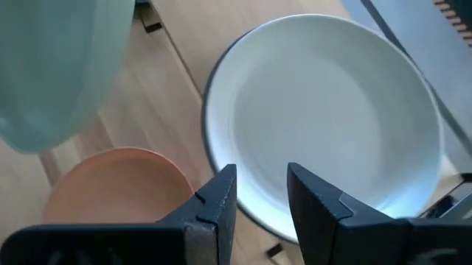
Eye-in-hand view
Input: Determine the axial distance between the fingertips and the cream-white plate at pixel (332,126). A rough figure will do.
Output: 4 inches
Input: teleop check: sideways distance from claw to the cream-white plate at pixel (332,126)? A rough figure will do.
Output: 3 inches to the right
